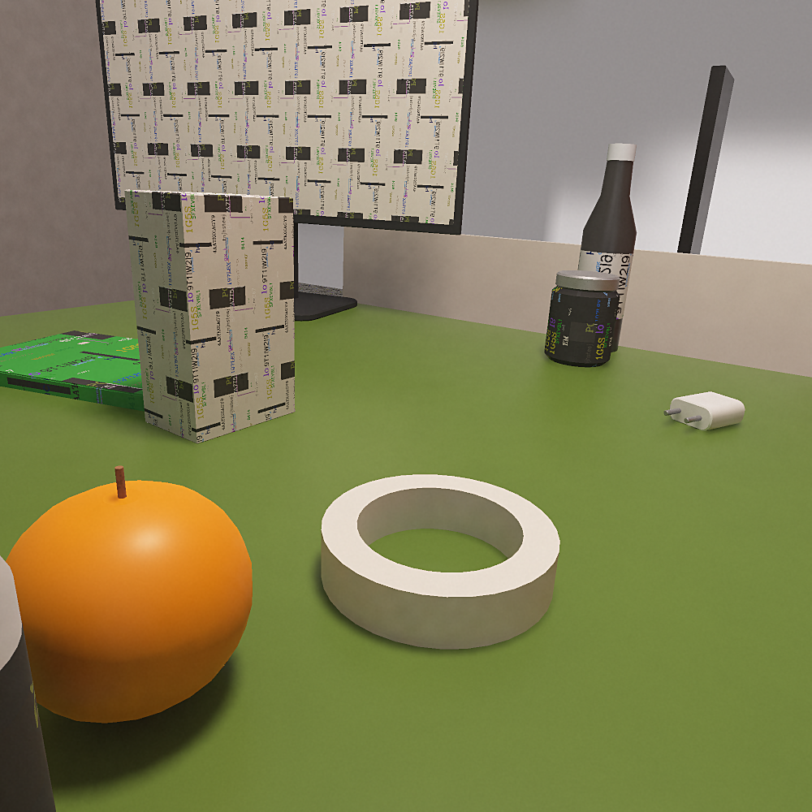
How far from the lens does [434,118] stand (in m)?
0.76

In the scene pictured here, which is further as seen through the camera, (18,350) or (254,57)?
(254,57)

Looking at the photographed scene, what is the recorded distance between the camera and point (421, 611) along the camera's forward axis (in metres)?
0.24

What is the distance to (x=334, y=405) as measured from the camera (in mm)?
509

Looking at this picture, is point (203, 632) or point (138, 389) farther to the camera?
point (138, 389)

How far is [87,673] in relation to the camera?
0.17m

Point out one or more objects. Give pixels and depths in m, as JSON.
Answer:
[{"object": "jar", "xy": [582, 318], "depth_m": 0.647}]

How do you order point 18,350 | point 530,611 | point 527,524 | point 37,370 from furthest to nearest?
point 18,350
point 37,370
point 527,524
point 530,611

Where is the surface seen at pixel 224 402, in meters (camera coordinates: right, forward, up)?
(-0.125, 0.429, 0.003)

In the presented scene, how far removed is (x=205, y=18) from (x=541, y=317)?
2.257 feet

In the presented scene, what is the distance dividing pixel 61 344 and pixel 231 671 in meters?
0.49

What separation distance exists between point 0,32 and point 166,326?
10.675ft

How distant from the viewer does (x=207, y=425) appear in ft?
1.38

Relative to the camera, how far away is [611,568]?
30.1 cm

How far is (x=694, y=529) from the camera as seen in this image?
341mm

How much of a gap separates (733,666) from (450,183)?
25.92 inches

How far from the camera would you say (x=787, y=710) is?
0.724ft

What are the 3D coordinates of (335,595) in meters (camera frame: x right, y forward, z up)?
(-0.030, 0.261, -0.080)
